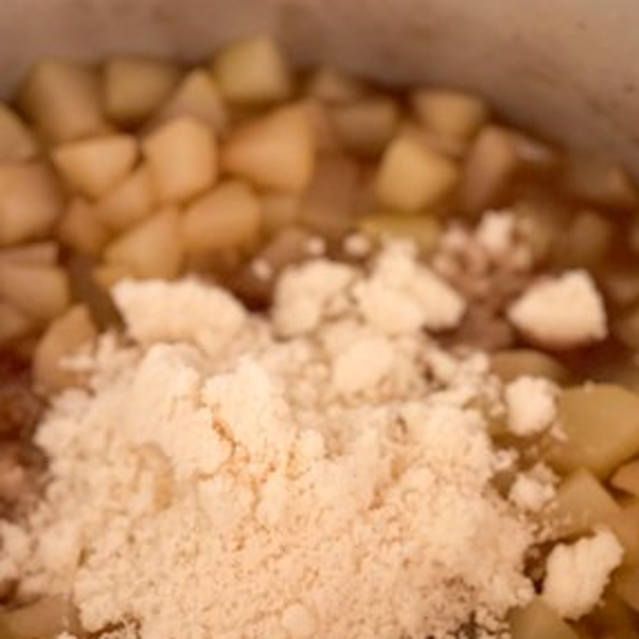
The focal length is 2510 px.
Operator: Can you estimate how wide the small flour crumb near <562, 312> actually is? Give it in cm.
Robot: 1.9 cm
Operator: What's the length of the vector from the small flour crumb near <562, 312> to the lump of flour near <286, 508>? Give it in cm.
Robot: 8.5 cm
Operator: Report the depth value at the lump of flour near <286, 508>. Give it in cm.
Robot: 42.7 cm
